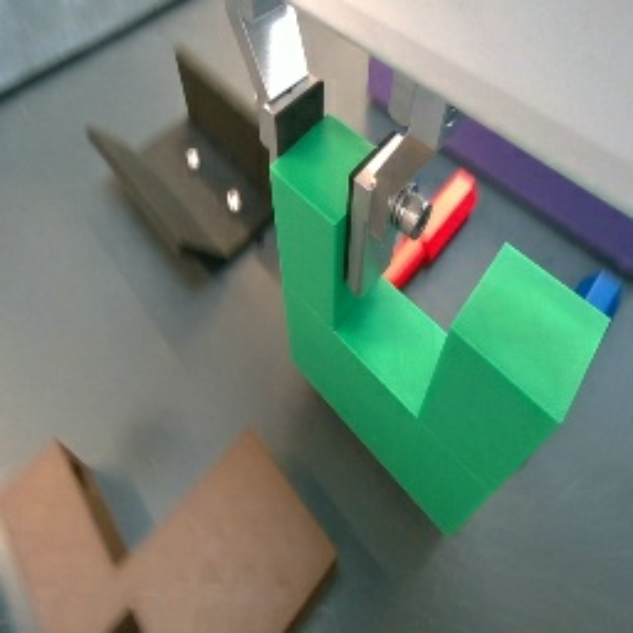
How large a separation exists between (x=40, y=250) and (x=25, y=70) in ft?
0.594

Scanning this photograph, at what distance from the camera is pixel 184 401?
0.732ft

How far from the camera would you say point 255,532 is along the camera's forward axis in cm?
16.3

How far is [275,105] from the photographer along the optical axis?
0.127 m

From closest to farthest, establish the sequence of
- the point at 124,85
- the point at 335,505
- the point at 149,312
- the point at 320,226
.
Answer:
the point at 320,226, the point at 335,505, the point at 149,312, the point at 124,85

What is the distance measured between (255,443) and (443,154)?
0.232 m

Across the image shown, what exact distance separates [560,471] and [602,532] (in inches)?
1.02

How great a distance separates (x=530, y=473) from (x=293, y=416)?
0.128 m

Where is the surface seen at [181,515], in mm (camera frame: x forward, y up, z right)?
(167, -65, -56)

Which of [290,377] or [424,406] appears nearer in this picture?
[424,406]

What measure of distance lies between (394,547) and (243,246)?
0.565 ft

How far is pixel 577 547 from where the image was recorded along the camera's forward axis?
0.609 feet

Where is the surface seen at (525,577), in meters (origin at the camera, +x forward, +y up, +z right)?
(0.181, -0.093, 0.102)

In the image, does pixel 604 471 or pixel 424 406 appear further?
pixel 604 471

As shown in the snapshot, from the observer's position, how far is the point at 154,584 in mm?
156

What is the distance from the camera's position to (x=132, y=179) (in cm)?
25.3

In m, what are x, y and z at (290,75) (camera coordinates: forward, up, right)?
(0.129, 0.061, -0.006)

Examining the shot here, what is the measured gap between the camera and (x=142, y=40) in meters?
0.398

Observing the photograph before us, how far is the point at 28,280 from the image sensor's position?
0.265 meters

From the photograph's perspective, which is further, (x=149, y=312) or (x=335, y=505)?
(x=149, y=312)

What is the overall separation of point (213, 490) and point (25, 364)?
6.00 inches

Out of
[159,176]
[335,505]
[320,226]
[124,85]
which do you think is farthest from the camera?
[124,85]

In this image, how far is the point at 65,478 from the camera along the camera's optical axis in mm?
175
